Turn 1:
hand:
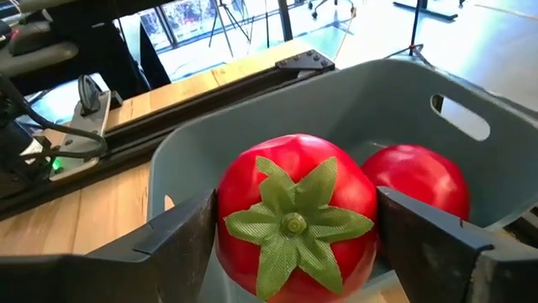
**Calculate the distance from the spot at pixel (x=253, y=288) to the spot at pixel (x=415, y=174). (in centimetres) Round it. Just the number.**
11

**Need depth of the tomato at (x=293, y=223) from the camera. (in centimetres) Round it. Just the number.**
9

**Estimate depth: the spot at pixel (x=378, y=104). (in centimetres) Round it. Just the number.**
23

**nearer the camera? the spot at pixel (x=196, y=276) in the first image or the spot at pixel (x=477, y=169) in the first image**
spot at pixel (x=196, y=276) in the first image

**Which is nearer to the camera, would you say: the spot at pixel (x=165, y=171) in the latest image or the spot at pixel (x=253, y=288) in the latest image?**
spot at pixel (x=253, y=288) in the latest image

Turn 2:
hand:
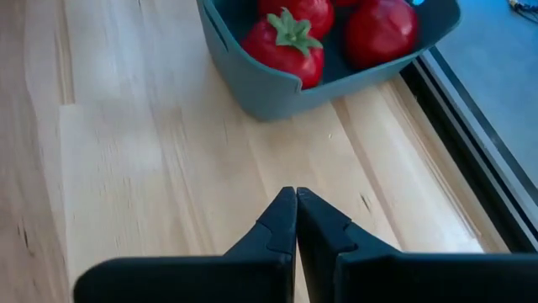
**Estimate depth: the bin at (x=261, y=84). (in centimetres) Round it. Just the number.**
19

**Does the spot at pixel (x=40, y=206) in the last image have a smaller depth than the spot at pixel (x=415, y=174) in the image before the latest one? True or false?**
false

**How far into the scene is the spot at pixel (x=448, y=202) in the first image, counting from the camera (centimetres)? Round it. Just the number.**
14

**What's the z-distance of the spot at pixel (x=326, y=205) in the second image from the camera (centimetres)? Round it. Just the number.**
9

